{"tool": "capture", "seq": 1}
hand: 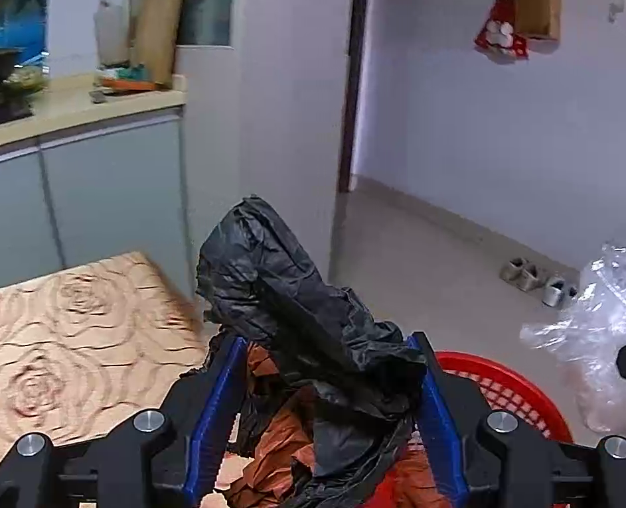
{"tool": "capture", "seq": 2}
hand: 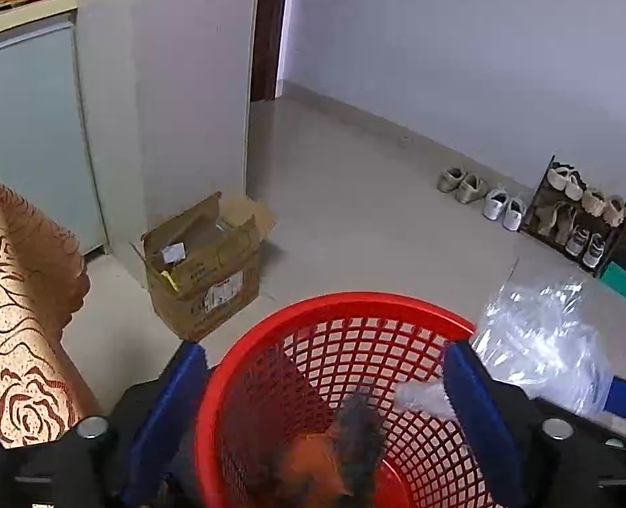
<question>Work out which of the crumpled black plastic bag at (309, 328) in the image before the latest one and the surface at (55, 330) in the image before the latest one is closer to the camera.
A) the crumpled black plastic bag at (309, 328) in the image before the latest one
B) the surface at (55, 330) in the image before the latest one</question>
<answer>A)</answer>
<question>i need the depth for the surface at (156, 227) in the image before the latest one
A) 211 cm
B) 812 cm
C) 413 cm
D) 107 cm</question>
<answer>D)</answer>
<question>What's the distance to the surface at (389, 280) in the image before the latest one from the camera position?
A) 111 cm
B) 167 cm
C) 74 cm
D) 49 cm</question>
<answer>B)</answer>
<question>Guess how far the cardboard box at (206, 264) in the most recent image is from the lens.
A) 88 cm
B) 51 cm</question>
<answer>A)</answer>
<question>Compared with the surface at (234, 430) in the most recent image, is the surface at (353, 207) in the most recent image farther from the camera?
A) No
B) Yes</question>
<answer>B)</answer>
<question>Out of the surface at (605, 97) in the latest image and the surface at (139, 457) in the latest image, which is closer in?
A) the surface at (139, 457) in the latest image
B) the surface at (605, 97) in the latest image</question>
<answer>A)</answer>
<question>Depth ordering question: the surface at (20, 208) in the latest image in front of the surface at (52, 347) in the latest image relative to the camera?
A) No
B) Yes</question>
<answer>A)</answer>
